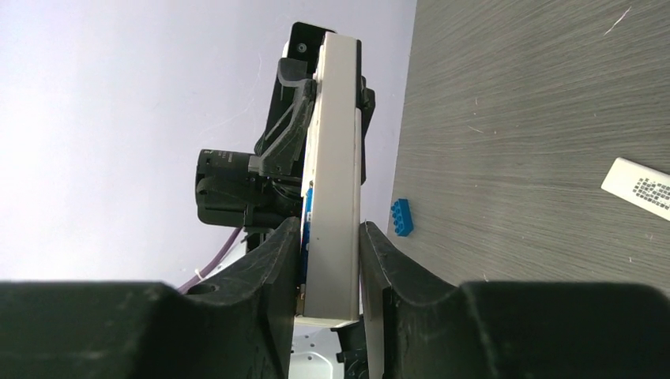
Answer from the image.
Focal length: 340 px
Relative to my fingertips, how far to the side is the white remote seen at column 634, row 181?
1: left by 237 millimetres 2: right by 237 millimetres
2
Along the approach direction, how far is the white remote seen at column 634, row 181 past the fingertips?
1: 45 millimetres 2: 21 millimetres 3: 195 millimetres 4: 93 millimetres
4
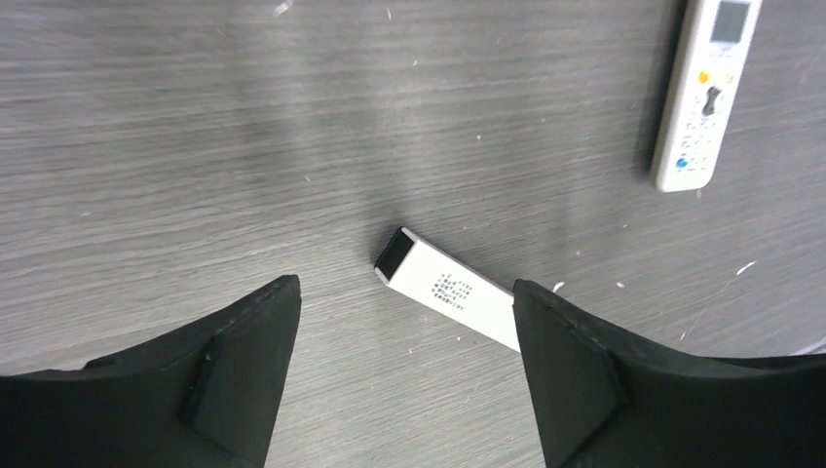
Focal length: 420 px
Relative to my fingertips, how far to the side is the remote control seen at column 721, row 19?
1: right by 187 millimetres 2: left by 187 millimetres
1
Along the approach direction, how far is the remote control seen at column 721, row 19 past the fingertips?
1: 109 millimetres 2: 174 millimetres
2
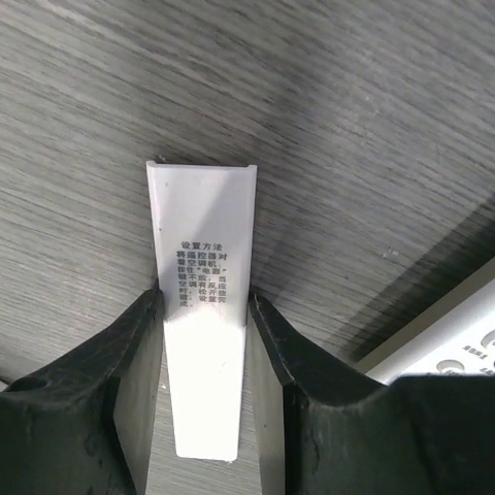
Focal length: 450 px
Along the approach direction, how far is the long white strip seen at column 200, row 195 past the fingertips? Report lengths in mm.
6 millimetres
